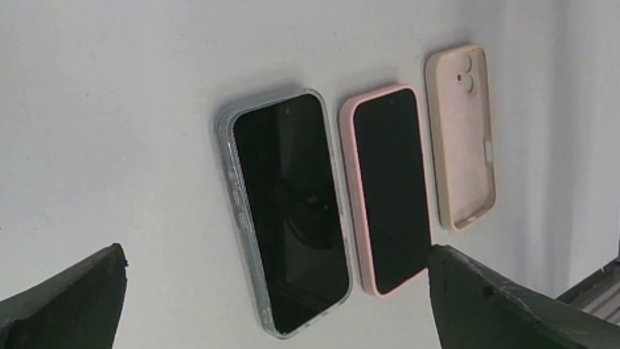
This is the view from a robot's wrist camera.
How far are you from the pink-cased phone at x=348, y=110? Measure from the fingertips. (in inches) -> about 8.4in
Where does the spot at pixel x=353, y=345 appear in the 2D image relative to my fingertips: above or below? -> below
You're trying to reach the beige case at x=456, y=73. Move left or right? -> right
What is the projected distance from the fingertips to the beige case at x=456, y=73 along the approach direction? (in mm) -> about 273mm
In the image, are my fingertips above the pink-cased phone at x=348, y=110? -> no
